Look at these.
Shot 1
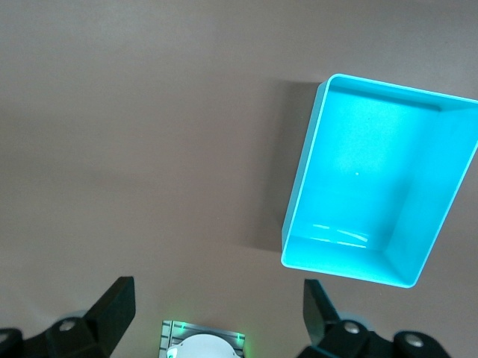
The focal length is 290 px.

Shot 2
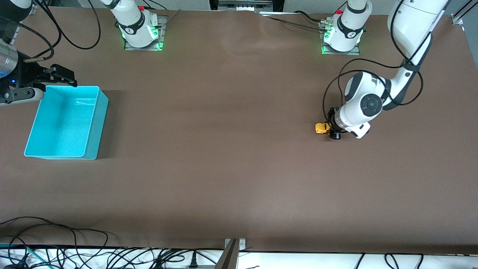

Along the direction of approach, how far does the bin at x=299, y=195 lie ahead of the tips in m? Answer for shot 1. 0.303 m
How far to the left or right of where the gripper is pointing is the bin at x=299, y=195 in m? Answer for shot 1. right 0.107 m
